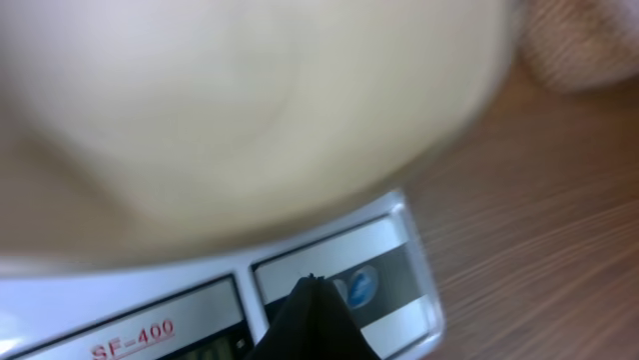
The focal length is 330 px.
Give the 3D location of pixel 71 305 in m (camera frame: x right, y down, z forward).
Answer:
(-0.074, 0.037, 0.095)

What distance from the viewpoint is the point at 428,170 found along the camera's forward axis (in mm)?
184

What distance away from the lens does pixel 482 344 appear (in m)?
0.161

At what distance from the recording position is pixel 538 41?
0.774 ft

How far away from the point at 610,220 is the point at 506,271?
0.109 m

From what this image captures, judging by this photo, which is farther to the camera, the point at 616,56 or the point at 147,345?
the point at 616,56

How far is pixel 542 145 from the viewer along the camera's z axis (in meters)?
0.224

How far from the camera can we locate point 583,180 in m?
0.227

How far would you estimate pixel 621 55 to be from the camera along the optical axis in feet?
0.668

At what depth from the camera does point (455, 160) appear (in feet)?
0.634

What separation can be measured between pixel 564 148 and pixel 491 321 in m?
0.145

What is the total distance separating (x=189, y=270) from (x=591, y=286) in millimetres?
233

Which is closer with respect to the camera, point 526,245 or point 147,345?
point 147,345

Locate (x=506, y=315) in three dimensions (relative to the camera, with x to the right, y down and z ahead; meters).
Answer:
(0.099, 0.072, 0.171)

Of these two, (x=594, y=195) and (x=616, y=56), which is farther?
(x=594, y=195)

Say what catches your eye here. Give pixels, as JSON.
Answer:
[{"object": "bowl", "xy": [251, 120]}]

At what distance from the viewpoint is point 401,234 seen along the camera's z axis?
142mm

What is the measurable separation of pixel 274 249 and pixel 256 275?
11 mm
